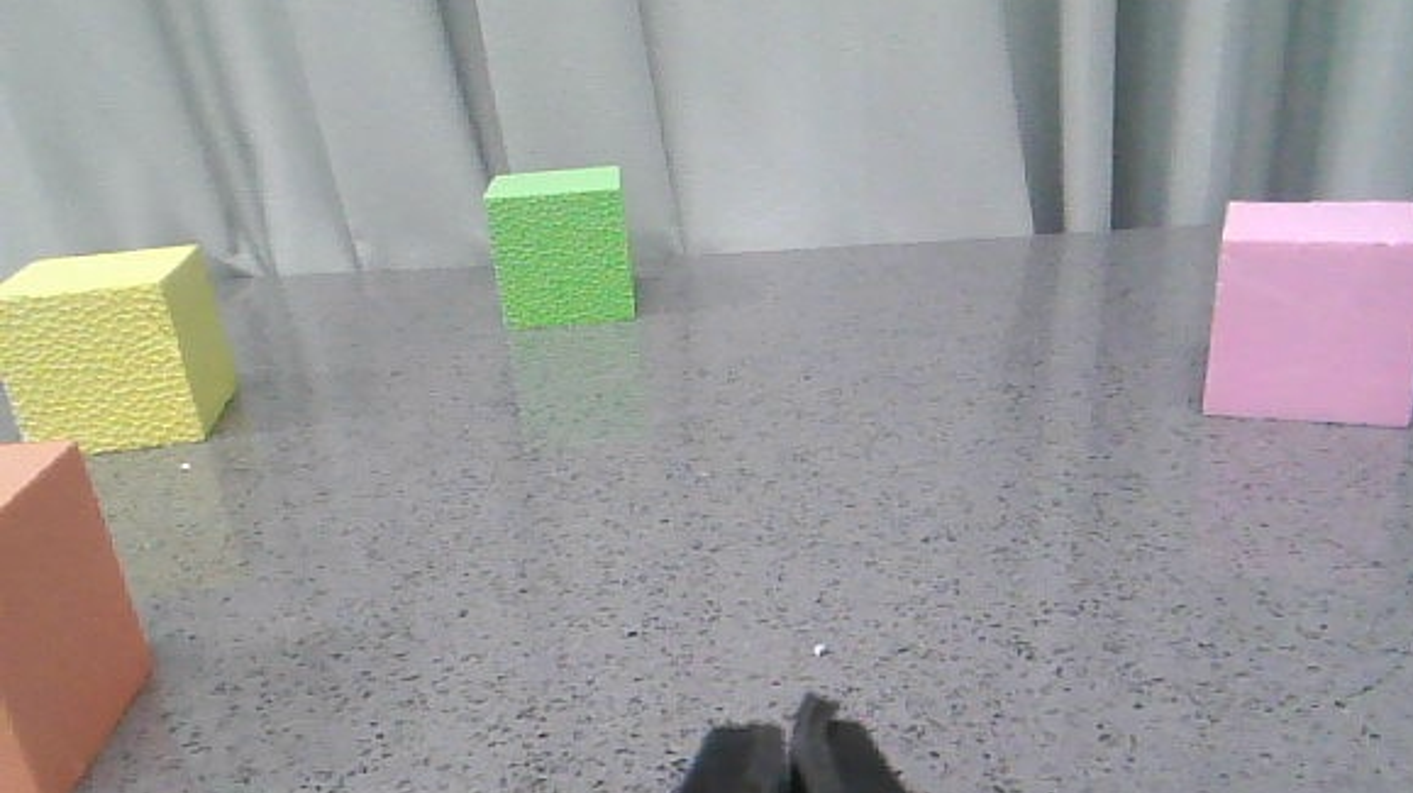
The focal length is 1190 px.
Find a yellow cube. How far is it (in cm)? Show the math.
Location: (115, 359)
Edges: (105, 255), (125, 447)
Size in the image = √((125 − 105)² + (447 − 255)²) = 193 px
True size ≈ 7.3 cm
Distance = focal length × true size ÷ size in the image = 1190 × 7.3 ÷ 193 = 45.0 cm
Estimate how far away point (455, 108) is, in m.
0.65
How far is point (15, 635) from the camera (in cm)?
24.2
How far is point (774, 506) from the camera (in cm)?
36.2
